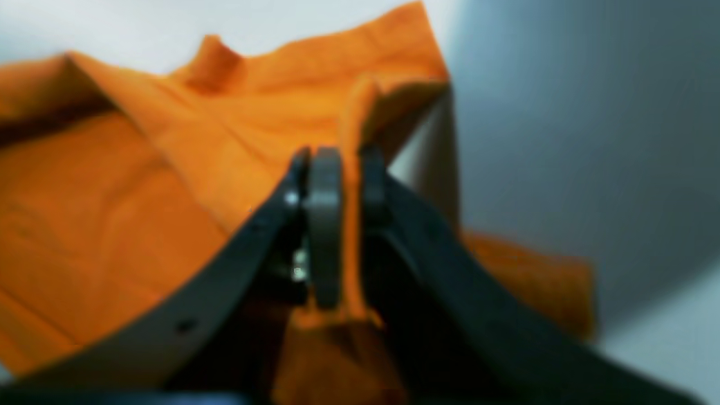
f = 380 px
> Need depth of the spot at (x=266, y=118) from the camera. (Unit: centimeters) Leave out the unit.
17.6
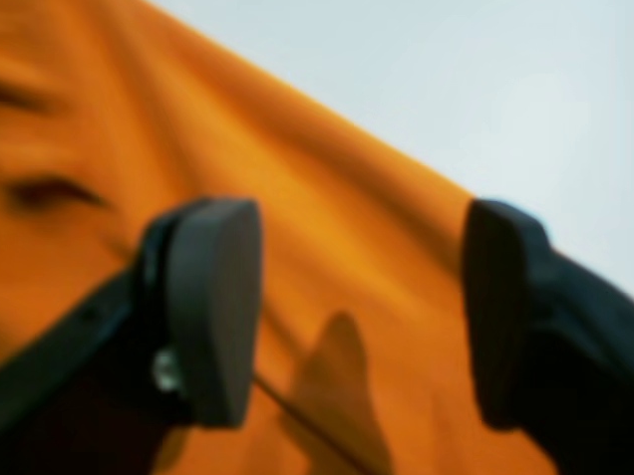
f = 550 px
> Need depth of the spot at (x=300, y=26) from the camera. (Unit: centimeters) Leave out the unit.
22.6
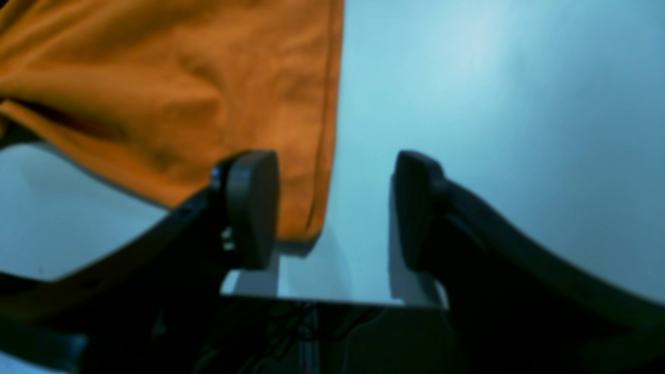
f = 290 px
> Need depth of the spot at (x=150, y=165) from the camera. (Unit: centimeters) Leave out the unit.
15.7
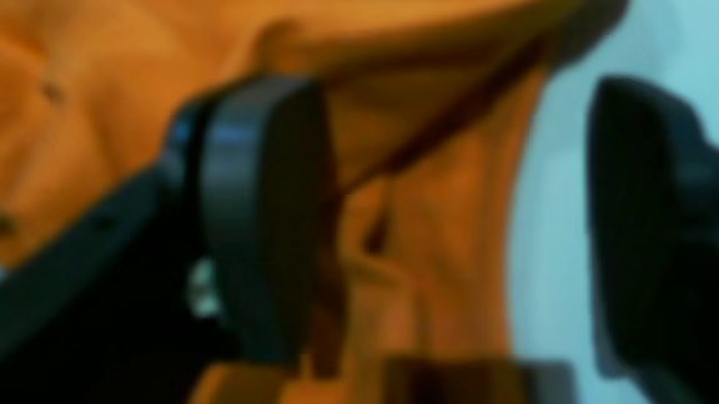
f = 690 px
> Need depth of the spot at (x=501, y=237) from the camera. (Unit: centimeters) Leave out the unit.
12.3
